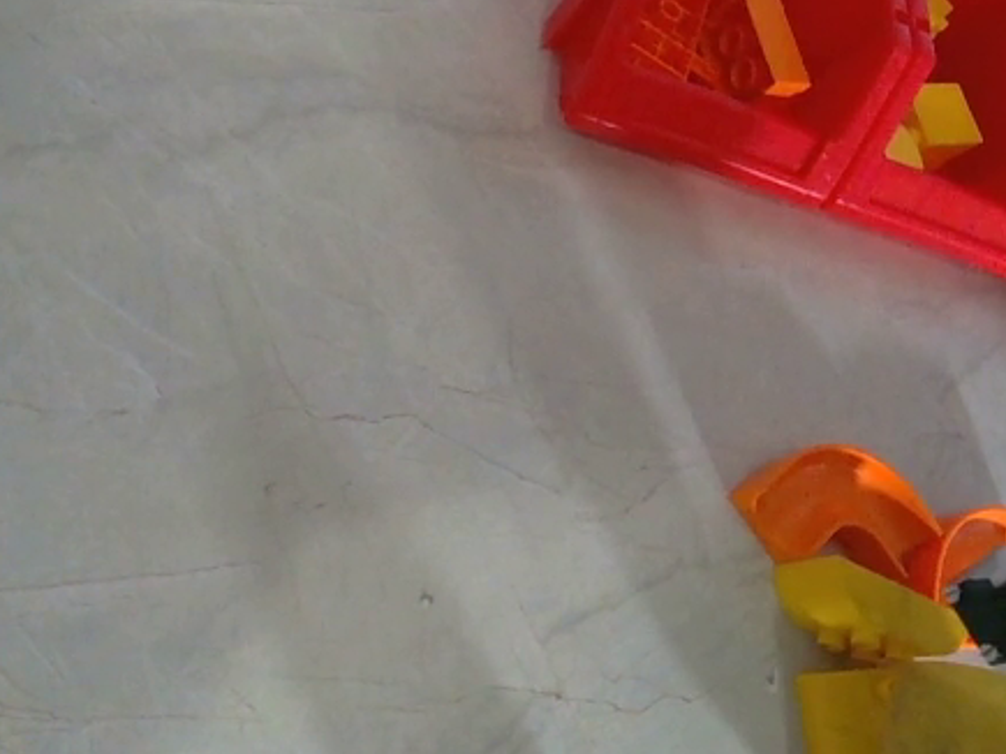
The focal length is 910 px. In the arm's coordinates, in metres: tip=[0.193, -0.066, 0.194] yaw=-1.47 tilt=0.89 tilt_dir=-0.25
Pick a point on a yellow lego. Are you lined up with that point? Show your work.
Yellow lego: pixel (861, 614)
Going straight down, the gripper lands at: (166, 722)
Gap right in the image: about 0.228 m
Gap up in the image: about 0.033 m
Image right, in the arm's axes = (cos(yaw), sin(yaw)) = (cos(-1.47), sin(-1.47)) = (0.101, -0.995)
Image up, in the arm's axes = (-sin(yaw), cos(yaw)) = (0.995, 0.101)
Move = gap right * image right + gap up * image up = 0.228 * (0.101, -0.995) + 0.033 * (0.995, 0.101) = (0.056, -0.224) m
Goal = tip + move = (0.193, -0.066) + (0.056, -0.224) = (0.249, -0.290) m
Distance to move = sqrt(0.056^2 + (-0.224)^2) = 0.231 m
Lined up (within 0.02 m)? 0.231 >= 0.02, so no
